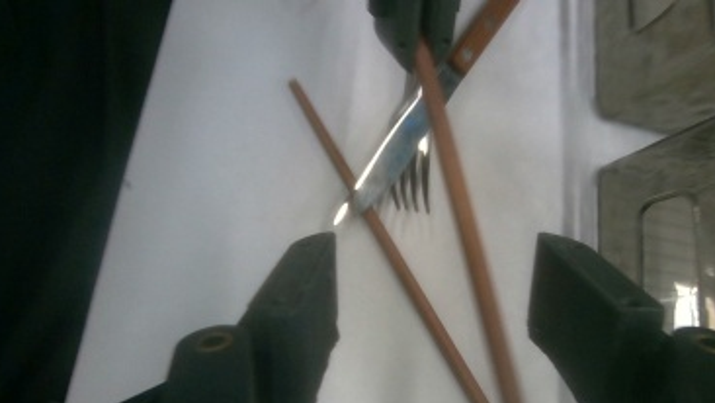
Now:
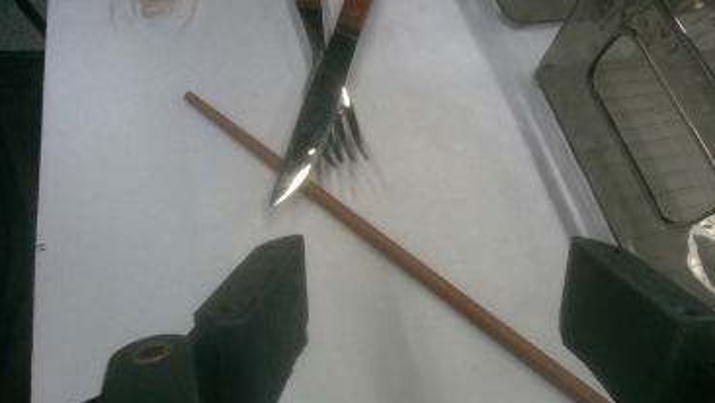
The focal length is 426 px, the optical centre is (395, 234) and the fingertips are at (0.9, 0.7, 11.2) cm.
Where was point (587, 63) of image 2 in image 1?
[645, 197]
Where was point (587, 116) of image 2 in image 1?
[624, 229]
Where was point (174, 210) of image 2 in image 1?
[248, 190]
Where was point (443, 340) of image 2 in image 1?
[427, 380]
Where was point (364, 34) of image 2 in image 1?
[468, 77]
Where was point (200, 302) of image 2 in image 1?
[252, 293]
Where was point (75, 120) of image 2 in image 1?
[186, 69]
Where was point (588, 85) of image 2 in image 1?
[639, 214]
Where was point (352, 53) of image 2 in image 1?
[451, 94]
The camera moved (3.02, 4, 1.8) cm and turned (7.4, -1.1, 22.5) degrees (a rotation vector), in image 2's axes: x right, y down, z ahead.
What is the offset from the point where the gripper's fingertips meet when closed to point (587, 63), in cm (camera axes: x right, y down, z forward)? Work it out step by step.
Match in image 1: (645, 197)
Lens distortion: small
With the camera's turn undone = (645, 197) rotated by (-7.4, 1.1, -22.5) degrees = (629, 157)
Shift in y = 157 - 63 = 94 px
Pixels from centre = 157 - 234 = -77 px
Depth = (focal length * move down - pixels from centre * move ahead) / shift = (426 * 4 - (-77) * 1.8) / 94 = (1704 - (-138.6)) / 94 = 1842.6 / 94 = 19.6 cm
Right of the camera = (x - centre x) * depth / focal length = (587 - 395) * 19.6 / 426 = 8.8 cm
Down from the camera = (y - centre y) * depth / focal length = (63 - 234) * 19.6 / 426 = -7.9 cm
From the fingertips = (right, down, depth) - fingertips = (8.8, -7.9, 19.6) - (0.9, 0.7, 11.2) = (7.9, -8.6, 8.4) cm
Between the fingers? no
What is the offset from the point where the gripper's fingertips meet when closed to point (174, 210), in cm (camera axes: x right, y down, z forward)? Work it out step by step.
Match in image 1: (248, 190)
Lens distortion: small
With the camera's turn undone = (248, 190) rotated by (-7.4, 1.1, -22.5) degrees = (261, 302)
Shift in y = 302 - 210 = 92 px
Pixels from centre = 302 - 234 = 68 px
Depth = (focal length * move down - pixels from centre * move ahead) / shift = (426 * 4 - 68 * 1.8) / 92 = (1704 - 122.4) / 92 = 1581.6 / 92 = 17.2 cm
Right of the camera = (x - centre x) * depth / focal length = (174 - 395) * 17.2 / 426 = -8.9 cm
Down from the camera = (y - centre y) * depth / focal length = (210 - 234) * 17.2 / 426 = -1.0 cm
From the fingertips = (right, down, depth) - fingertips = (-8.9, -1.0, 17.2) - (0.9, 0.7, 11.2) = (-9.8, -1.7, 6.0) cm
Between the fingers? no
